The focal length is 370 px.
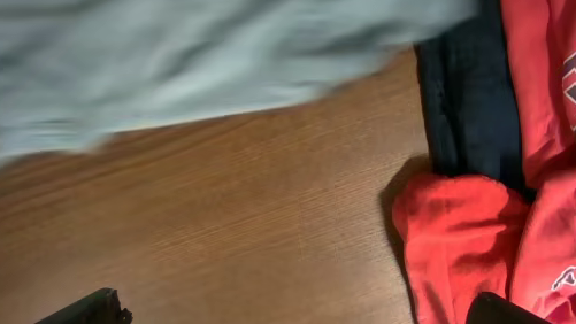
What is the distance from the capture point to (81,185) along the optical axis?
12.04 inches

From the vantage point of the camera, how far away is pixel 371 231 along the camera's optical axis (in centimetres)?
32.3

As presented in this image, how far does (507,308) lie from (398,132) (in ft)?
0.796

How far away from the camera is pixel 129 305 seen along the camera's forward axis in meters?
0.324

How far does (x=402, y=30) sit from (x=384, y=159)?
104 mm

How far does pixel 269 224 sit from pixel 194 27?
169 mm

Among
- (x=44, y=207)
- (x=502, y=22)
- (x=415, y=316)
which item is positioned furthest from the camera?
(x=415, y=316)

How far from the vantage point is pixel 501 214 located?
0.288m

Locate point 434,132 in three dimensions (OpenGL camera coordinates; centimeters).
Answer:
(12.0, 2.4, -30.6)

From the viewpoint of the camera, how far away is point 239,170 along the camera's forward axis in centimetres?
31.0

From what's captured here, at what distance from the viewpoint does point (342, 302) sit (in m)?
0.332

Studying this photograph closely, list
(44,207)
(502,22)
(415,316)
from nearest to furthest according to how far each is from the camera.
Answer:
(502,22) < (44,207) < (415,316)

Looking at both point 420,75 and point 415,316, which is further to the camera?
point 415,316

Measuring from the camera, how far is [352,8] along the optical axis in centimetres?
29.3

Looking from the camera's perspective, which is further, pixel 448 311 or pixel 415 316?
pixel 415 316

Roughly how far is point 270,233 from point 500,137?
20.2 cm

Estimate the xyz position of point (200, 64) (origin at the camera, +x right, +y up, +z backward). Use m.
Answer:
(-0.068, 0.076, -0.294)

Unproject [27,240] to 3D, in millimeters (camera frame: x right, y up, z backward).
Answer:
(-218, -66, -311)

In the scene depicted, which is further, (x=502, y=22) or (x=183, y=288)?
(x=183, y=288)

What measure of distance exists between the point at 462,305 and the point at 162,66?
309 mm

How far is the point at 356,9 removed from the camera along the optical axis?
11.55 inches

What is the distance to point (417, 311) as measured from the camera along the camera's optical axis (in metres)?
0.328

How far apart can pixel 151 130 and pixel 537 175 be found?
1.021 feet
